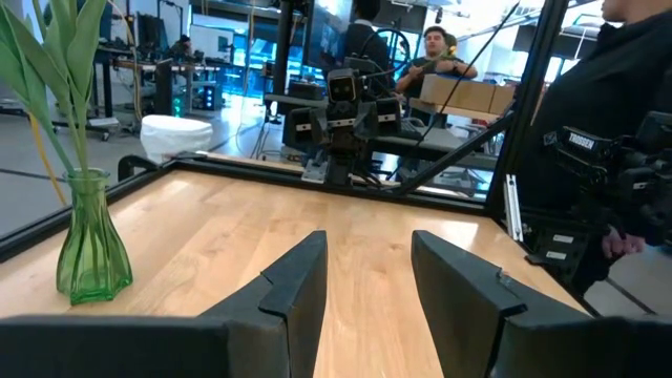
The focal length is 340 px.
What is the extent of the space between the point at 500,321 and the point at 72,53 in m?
0.366

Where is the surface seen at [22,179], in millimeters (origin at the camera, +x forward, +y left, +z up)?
(2771, 2603, 112)

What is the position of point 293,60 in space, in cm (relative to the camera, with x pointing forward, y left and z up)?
(130.7, 17.5, 50.9)

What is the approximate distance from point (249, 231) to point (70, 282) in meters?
0.244

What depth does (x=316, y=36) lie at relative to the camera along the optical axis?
1259 millimetres

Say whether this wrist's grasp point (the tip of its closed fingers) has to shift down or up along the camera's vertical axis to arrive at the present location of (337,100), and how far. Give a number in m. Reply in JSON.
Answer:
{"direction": "up", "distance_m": 0.178}

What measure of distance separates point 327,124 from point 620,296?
2728mm

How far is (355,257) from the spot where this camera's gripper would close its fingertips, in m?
0.408

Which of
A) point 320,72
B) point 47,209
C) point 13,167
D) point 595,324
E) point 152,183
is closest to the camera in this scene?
point 595,324

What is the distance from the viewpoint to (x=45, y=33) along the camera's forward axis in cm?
29.0

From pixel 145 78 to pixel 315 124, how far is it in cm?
484.7

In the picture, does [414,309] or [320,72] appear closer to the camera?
[414,309]

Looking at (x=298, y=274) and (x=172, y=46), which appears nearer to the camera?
(x=298, y=274)

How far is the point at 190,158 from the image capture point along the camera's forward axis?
0.800 meters

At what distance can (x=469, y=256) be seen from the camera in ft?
0.275

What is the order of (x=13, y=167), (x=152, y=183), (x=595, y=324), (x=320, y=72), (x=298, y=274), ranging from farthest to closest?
(x=13, y=167) > (x=320, y=72) > (x=152, y=183) > (x=298, y=274) > (x=595, y=324)

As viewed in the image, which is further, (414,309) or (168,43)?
(168,43)

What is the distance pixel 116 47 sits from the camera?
428.3cm

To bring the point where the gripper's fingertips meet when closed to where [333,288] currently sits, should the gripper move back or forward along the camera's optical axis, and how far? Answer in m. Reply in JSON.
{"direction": "forward", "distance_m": 0.318}

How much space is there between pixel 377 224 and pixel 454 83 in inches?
81.74

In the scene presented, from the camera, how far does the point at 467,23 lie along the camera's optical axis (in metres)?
4.914

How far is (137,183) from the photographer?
620 mm

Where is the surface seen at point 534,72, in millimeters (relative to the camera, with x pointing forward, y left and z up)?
(679, -394, 241)

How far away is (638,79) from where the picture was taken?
0.700m

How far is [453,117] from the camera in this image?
2400mm

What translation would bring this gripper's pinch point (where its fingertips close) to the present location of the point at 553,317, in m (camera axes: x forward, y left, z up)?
(-0.052, -0.026, -0.002)

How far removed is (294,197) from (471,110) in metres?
2.011
